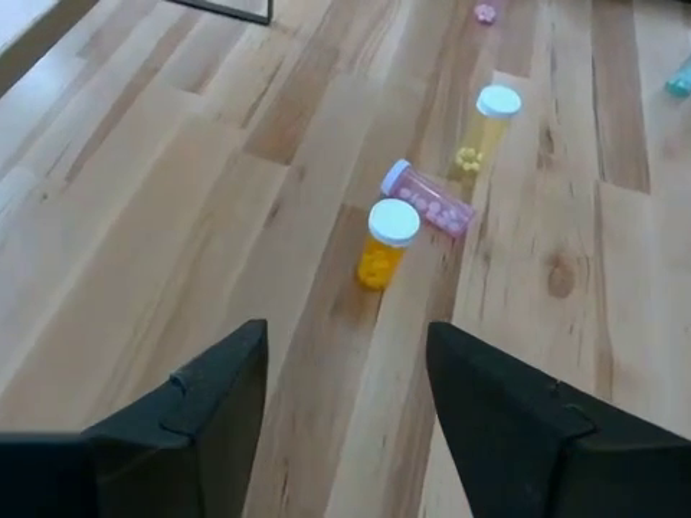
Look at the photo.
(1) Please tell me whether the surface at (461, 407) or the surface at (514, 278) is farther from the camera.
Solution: The surface at (514, 278).
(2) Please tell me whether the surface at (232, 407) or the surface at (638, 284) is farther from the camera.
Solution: The surface at (638, 284).
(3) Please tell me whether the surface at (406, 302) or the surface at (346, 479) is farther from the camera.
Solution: The surface at (406, 302).
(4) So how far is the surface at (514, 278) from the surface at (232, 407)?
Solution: Approx. 279 mm.
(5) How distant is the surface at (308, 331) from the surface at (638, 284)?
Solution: Approx. 228 mm.
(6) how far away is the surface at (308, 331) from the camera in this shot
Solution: Approx. 278 mm.
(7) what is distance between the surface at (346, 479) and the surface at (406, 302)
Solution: Approx. 111 mm.
